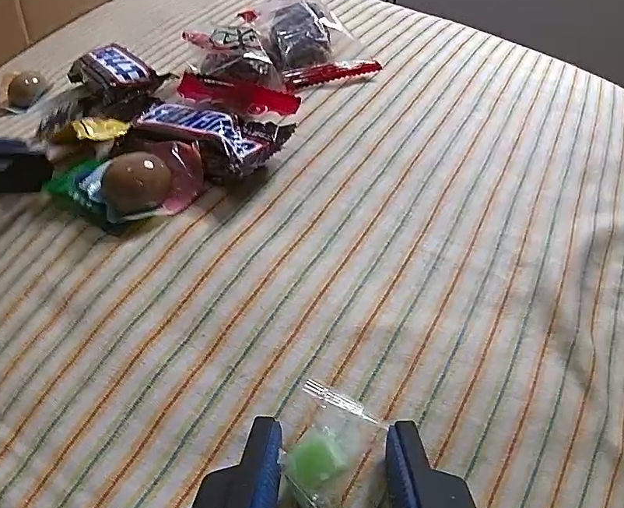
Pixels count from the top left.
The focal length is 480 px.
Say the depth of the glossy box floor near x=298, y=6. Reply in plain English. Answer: I can't tell, because I don't see any glossy box floor.
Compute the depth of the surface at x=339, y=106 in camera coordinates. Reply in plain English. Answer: Along the camera's viewing axis, the surface at x=339, y=106 is 229 millimeters out.
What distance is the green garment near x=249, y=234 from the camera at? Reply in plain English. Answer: I can't see the green garment here.
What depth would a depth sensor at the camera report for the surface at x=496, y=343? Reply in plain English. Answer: The depth of the surface at x=496, y=343 is 143 millimeters.
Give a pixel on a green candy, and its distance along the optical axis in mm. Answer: x=318, y=461, 113 millimeters
